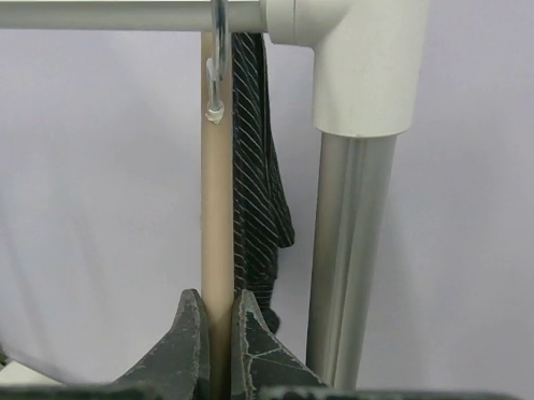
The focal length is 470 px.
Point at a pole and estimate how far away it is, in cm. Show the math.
Pixel: (355, 170)
Opposite edges: (313, 253), (374, 263)
Apparent size = sqrt((374 - 313)^2 + (263 - 253)^2) = 62 px
Real size: about 1.8 cm
Distance = focal length * real size / apparent size = 470 * 1.8 / 62 = 13.6 cm
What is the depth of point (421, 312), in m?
0.371
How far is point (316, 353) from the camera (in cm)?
16.0
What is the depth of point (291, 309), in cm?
43.2
